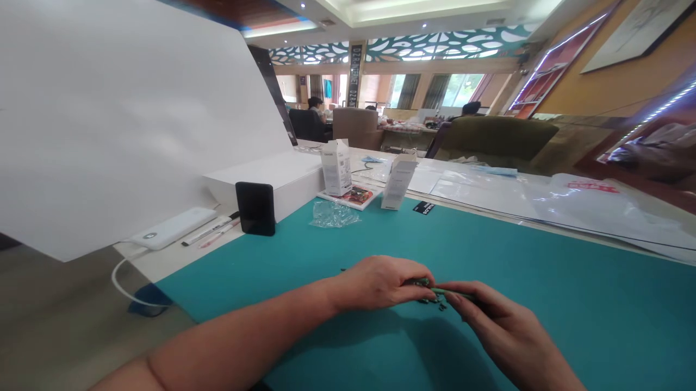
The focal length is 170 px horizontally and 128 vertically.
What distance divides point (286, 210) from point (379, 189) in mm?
350

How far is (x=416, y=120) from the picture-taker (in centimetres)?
359.6

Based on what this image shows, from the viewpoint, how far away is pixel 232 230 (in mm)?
427

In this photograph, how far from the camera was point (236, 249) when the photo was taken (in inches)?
14.84

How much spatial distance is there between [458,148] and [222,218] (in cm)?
193.6

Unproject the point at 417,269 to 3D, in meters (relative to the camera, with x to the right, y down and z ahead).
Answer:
(0.086, 0.119, 0.208)

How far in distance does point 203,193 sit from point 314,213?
0.347 m

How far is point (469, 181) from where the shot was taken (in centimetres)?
81.3

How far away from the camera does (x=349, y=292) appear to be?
0.190 m

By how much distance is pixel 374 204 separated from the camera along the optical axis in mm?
563

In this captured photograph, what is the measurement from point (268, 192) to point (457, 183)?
80.0 centimetres

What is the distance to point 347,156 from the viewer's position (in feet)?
1.736

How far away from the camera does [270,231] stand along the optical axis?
16.20 inches

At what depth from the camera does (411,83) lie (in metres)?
5.620

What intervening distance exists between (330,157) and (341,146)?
0.054m

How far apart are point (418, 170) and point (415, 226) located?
0.569 meters

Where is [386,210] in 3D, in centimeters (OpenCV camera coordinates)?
(12.4, 6.1, 53.7)

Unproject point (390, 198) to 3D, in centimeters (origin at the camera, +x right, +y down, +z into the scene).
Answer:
(12.8, 1.0, 50.8)
